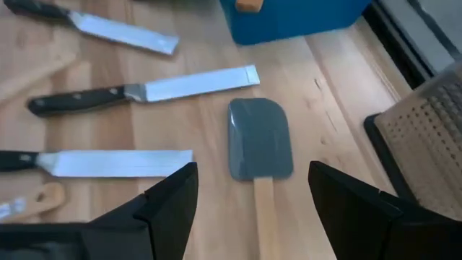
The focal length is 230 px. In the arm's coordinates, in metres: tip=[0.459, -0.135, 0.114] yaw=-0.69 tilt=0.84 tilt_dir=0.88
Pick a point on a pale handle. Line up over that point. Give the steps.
Pale handle: at (263, 192)
Where the gripper would land: (247, 209)
Error right in the image ≈ 0.016 m
Error up in the image ≈ 0.016 m
Image right, in the arm's axes = (cos(yaw), sin(yaw)) = (cos(-0.69), sin(-0.69)) = (0.771, -0.637)
Image up, in the arm's axes = (-sin(yaw), cos(yaw)) = (0.637, 0.771)
Move = error right × image right + error up × image up = 0.016 × (0.771, -0.637) + 0.016 × (0.637, 0.771) = (0.023, 0.002) m
Target = tip + move = (0.459, -0.135) + (0.023, 0.002) = (0.482, -0.133) m
Distance to move = √(0.023² + 0.002²) = 0.023 m
Lined up before the move (within 0.02 m)? 0.023 ≥ 0.02, so no
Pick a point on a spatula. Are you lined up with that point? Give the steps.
Spatula: at (258, 138)
Where the gripper would land: (247, 209)
Error right in the image ≈ 0.013 m
Error up in the image ≈ 0.068 m
Image right, in the arm's axes = (cos(yaw), sin(yaw)) = (cos(-0.69), sin(-0.69)) = (0.771, -0.637)
Image up, in the arm's axes = (-sin(yaw), cos(yaw)) = (0.637, 0.771)
Move = error right × image right + error up × image up = 0.013 × (0.771, -0.637) + 0.068 × (0.637, 0.771) = (0.053, 0.044) m
Target = tip + move = (0.459, -0.135) + (0.053, 0.044) = (0.512, -0.091) m
Distance to move = √(0.053² + 0.044²) = 0.069 m
Lined up (within 0.02 m)? 0.069 ≥ 0.02, so no
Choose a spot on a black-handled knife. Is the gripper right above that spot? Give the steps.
Black-handled knife: at (170, 89)
Where the gripper would land: (247, 209)
Error right in the image ≈ -0.083 m
Error up in the image ≈ 0.125 m
Image right, in the arm's axes = (cos(yaw), sin(yaw)) = (cos(-0.69), sin(-0.69)) = (0.771, -0.637)
Image up, in the arm's axes = (-sin(yaw), cos(yaw)) = (0.637, 0.771)
Move = error right × image right + error up × image up = -0.083 × (0.771, -0.637) + 0.125 × (0.637, 0.771) = (0.016, 0.149) m
Target = tip + move = (0.459, -0.135) + (0.016, 0.149) = (0.475, 0.014) m
Distance to move = √(0.016² + 0.149²) = 0.150 m
Lined up (within 0.02 m)? 0.150 ≥ 0.02, so no
